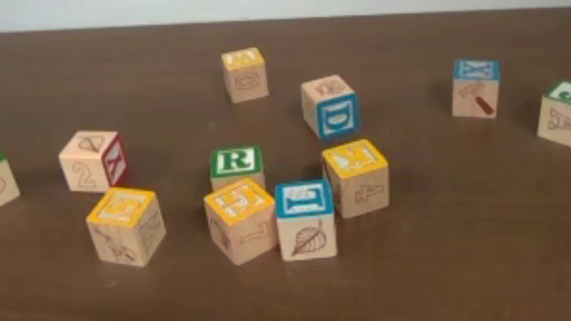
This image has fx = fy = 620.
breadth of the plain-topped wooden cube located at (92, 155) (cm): 4
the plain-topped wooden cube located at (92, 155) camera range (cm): 40
